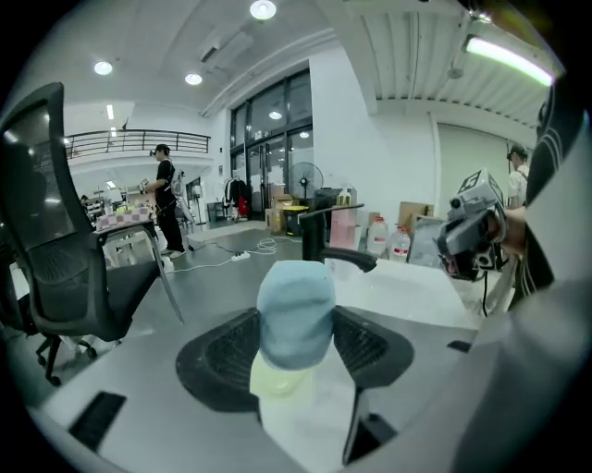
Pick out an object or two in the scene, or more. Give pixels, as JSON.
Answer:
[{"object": "dish", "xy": [277, 382]}]

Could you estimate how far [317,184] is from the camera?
2.91m

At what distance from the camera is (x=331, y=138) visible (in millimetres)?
2490

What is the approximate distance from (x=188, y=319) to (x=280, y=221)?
2.53 m

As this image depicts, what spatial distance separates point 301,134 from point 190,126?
4.60 metres

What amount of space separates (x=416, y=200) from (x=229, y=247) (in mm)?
3352

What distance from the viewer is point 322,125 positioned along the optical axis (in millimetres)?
2492

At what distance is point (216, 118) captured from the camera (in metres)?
4.10

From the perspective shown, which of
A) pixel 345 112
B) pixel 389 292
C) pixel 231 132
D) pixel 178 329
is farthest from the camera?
pixel 231 132

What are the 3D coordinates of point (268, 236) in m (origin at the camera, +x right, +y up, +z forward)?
(-0.522, 0.022, 2.684)

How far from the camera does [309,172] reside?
3.03 metres

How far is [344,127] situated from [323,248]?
125.75 inches

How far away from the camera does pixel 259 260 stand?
1.70 metres

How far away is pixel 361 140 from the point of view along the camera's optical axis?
2.22 m

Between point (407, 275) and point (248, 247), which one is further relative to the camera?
point (248, 247)

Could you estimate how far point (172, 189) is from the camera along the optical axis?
4.685ft

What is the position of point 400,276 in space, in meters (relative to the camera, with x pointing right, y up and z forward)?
(0.314, -0.115, 0.351)
